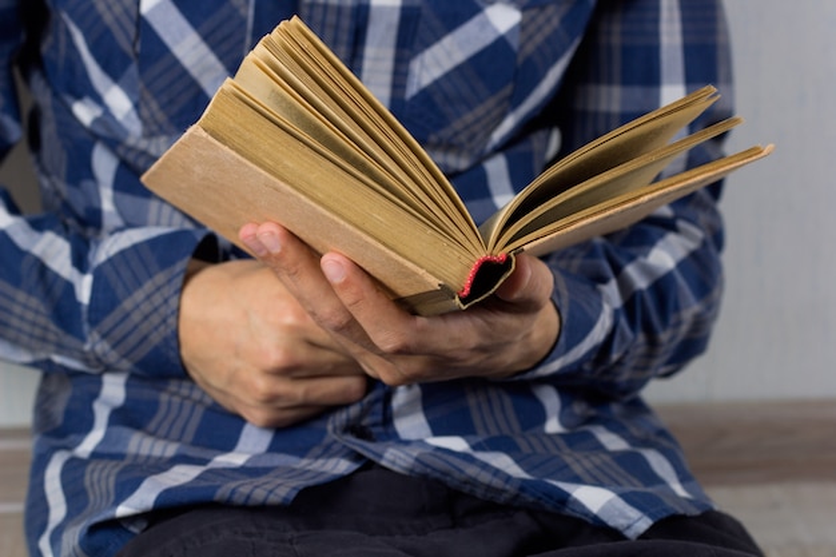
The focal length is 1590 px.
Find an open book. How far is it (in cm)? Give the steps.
Pixel: (394, 183)
Endpoints: (164, 156), (768, 151)
Span in the image = sqrt((768 - 164)^2 + (156 - 151)^2) = 604 px
Real span: about 26.0 cm
Distance from the camera = focal length * real span / span in the image = 1590 * 26.0 / 604 = 68.4 cm
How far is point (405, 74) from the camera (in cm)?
93.8
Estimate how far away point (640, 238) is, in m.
1.011
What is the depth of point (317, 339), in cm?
84.3
